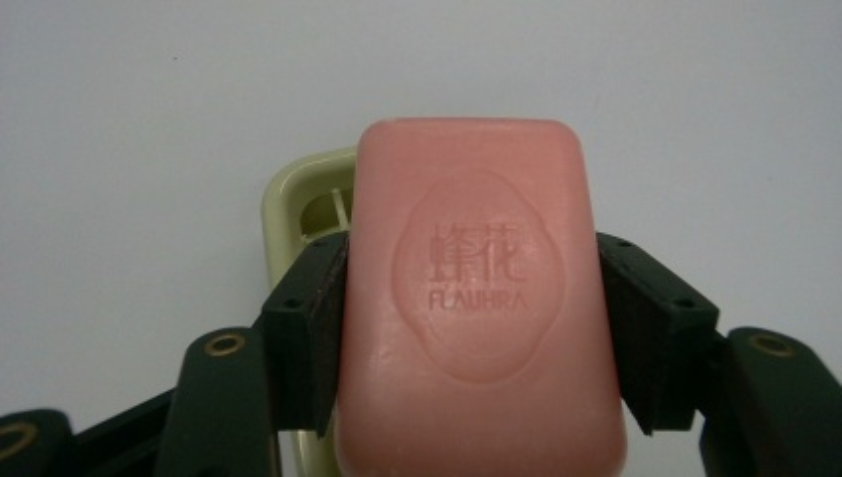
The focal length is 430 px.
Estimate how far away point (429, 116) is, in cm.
20.3
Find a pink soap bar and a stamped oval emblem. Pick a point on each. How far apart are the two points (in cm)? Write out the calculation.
Pink soap bar: pixel (481, 394), depth ≈ 7.2 cm
Stamped oval emblem: pixel (477, 267), depth ≈ 7.9 cm
Offset in the image plane ≈ 2.1 cm
Depth offset = 7.9 - 7.2 = 0.7 cm
Total distance = √(offset in the image plane² + depth offset²) = √(2.1² + 0.7²) = 2.2 cm
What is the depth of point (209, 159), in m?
0.192
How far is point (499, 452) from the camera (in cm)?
6.9
